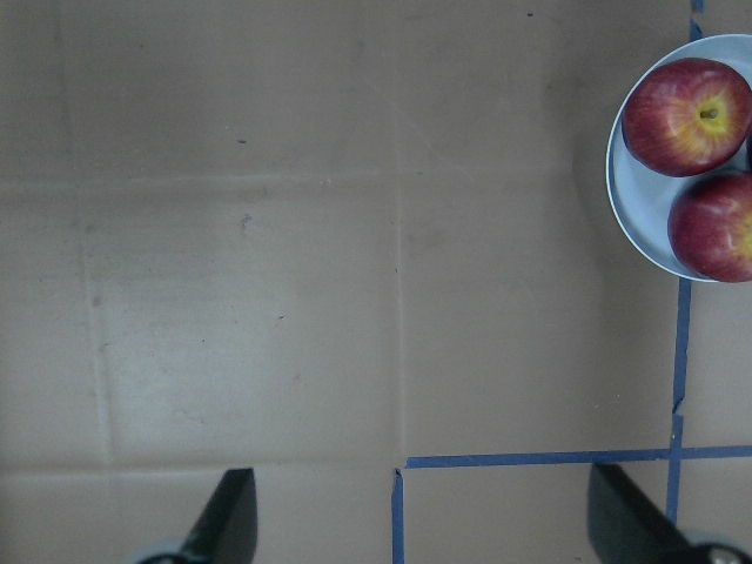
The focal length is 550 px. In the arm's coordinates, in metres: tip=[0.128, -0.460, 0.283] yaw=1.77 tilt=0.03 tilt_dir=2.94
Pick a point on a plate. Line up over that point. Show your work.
Plate: pixel (635, 210)
Where the gripper would land: (392, 328)
Gap right in the picture ≈ 0.188 m
Gap up in the picture ≈ 0.091 m
Picture right, in the arm's axes = (cos(yaw), sin(yaw)) = (cos(1.77), sin(1.77)) = (-0.198, 0.980)
Picture up, in the arm's axes = (-sin(yaw), cos(yaw)) = (-0.980, -0.198)
Move = gap right · picture right + gap up · picture up = 0.188 · (-0.198, 0.980) + 0.091 · (-0.980, -0.198) = (-0.126, 0.166) m
Goal = tip + move = (0.128, -0.460) + (-0.126, 0.166) = (0.002, -0.294) m
Distance to move = √((-0.126)² + 0.166²) = 0.208 m
Lined up before the move (within 0.02 m)? 0.208 ≥ 0.02, so no
